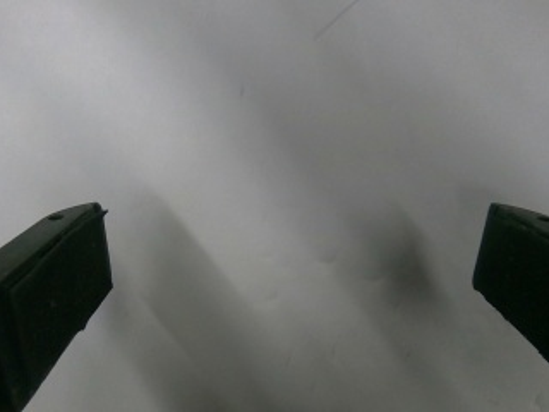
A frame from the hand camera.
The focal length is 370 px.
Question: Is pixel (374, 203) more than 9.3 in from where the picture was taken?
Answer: No.

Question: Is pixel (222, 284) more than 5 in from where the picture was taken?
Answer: No.

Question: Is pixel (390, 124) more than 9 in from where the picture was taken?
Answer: No.

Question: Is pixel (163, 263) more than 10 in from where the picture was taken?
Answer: No.

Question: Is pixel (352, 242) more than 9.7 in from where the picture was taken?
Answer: No.

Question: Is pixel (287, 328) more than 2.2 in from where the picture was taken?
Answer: Yes.

